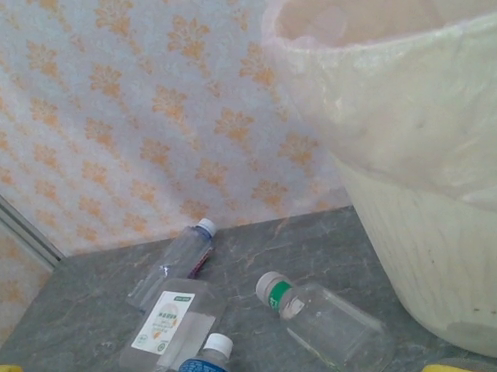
1. Suppose someone exchanges the positions of the white cap at (217, 342) and the bottle at (346, 337); where would the bottle at (346, 337) sit relative to the white cap at (217, 342) in the photo, right or left? Format: JSON
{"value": "left"}
2. If this photo were rotated 180 degrees, would the bottle at (346, 337) end up to the left or right of the white cap at (217, 342)? Format: JSON
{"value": "left"}
